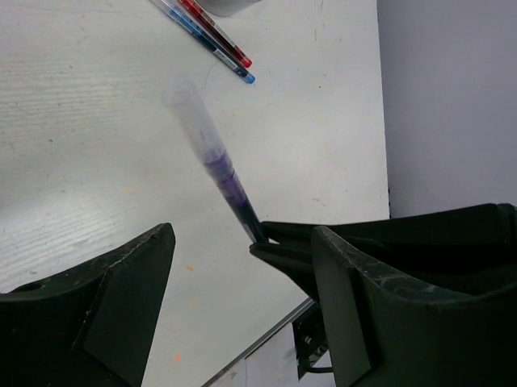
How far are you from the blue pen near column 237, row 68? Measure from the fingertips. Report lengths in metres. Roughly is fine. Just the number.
0.24
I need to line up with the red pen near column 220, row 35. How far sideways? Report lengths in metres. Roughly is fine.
left: 0.03
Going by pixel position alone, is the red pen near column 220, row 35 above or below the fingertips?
above
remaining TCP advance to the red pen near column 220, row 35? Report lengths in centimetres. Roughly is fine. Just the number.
25
